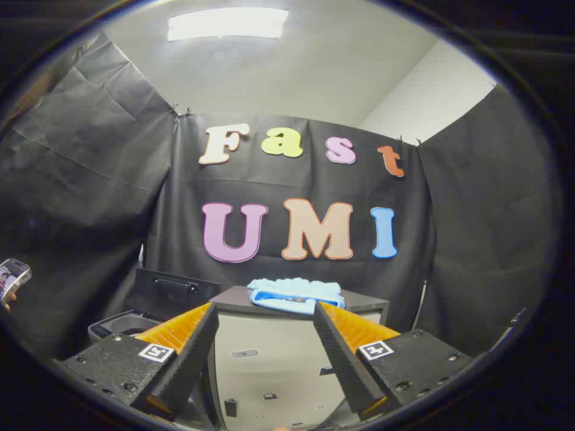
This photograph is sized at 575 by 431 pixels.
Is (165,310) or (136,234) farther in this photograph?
(136,234)

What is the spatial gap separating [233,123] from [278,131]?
0.946 feet

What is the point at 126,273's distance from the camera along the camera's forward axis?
0.622 meters

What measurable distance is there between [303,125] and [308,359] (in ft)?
4.100

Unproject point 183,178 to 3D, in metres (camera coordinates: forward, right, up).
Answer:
(0.881, -0.521, 0.225)

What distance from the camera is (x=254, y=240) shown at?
0.830m

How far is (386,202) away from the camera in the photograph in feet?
3.211

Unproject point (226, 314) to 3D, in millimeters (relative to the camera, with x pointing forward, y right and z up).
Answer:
(304, -108, -208)

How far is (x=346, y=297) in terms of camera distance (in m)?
0.445

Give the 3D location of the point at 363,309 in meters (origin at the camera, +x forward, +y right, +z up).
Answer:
(0.324, 0.154, -0.207)

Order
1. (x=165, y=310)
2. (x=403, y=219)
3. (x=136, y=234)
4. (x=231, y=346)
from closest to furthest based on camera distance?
(x=231, y=346) < (x=165, y=310) < (x=136, y=234) < (x=403, y=219)

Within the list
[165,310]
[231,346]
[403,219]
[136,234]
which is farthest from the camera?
[403,219]

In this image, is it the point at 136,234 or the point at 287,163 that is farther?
the point at 287,163

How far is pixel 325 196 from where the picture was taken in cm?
94.0

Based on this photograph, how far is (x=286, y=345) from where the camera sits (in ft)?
0.951

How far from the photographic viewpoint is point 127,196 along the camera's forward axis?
2.029ft

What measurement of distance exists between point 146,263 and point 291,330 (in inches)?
31.45

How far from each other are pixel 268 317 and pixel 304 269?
0.521 metres

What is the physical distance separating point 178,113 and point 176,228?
886 millimetres

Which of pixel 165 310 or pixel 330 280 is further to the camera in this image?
pixel 330 280

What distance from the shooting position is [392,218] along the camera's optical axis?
94.9 cm

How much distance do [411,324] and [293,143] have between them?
1.358 m

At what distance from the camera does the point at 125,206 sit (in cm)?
60.9
